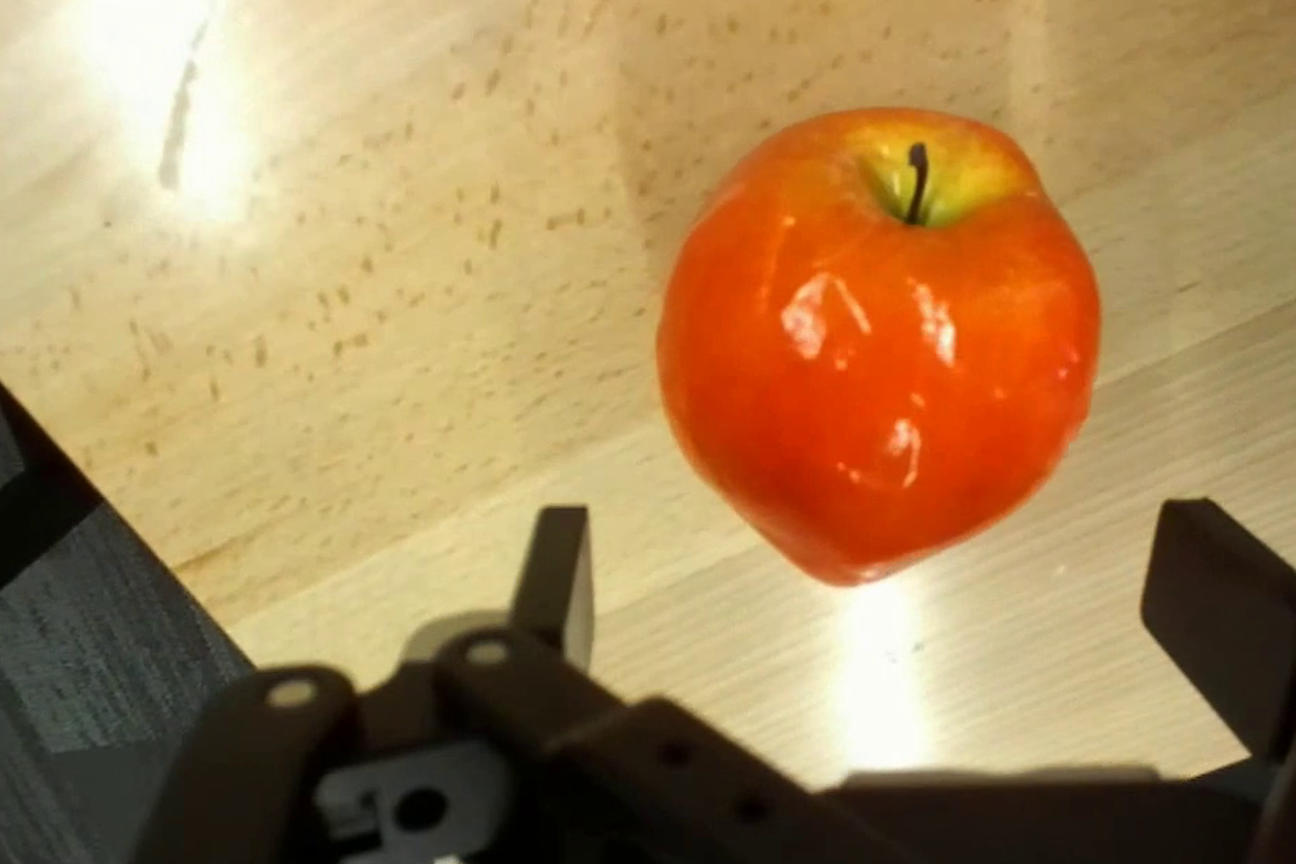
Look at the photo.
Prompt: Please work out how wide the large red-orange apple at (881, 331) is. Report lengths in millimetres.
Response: It's about 76 mm across.

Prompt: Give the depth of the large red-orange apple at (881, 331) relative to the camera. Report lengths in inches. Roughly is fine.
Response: It's about 6 in away.

